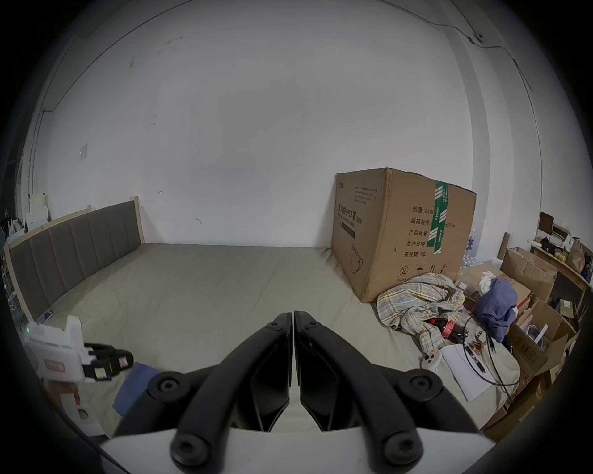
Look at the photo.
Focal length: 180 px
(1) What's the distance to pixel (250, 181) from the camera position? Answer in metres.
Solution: 1.053m
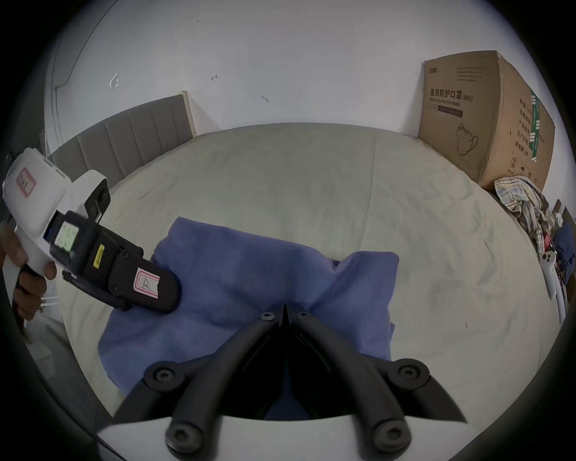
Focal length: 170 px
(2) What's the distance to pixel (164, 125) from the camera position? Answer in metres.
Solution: 0.747m
